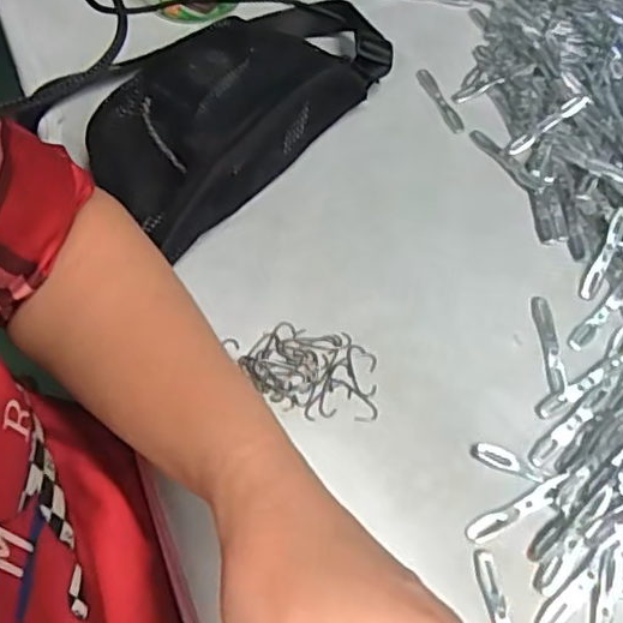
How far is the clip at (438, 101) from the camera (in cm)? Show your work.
Endpoints: (418, 70), (461, 132)
Real size ≈ 5.9 cm
Size in the image = √((461 − 418)² + (132 − 70)²) = 75 px
Focal length ≈ 700 px
Distance = focal length × real size / size in the image = 700 × 5.9 / 75 = 55.1 cm
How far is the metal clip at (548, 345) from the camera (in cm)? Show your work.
Endpoints: (537, 296), (559, 391)
Real size ≈ 6.1 cm
Size in the image = √((559 − 537)² + (391 − 296)²) = 98 px
Distance = focal length × real size / size in the image = 700 × 6.1 / 98 = 43.6 cm
